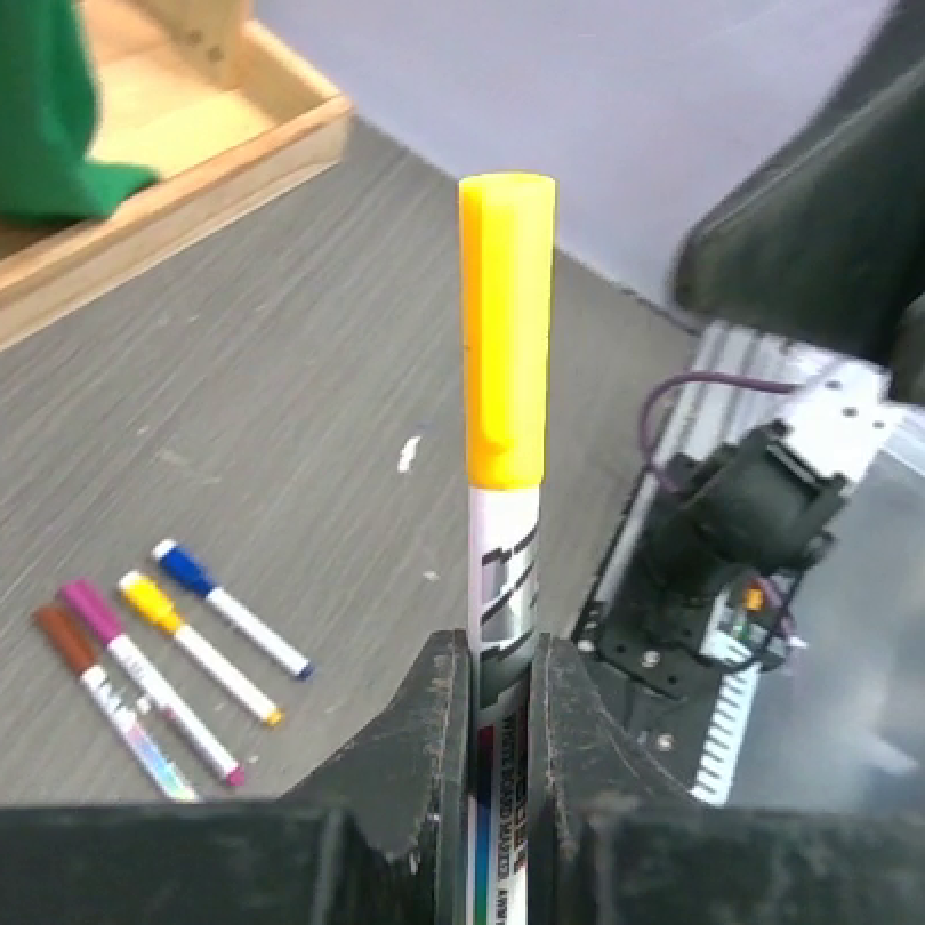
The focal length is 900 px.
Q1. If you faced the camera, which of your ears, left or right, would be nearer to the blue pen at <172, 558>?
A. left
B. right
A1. B

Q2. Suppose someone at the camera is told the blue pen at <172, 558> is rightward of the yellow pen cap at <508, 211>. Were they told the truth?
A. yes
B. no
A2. B

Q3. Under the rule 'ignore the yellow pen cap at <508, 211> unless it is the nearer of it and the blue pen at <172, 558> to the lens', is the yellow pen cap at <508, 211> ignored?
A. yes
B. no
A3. B

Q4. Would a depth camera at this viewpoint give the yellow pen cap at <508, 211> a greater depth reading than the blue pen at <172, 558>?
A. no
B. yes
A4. A

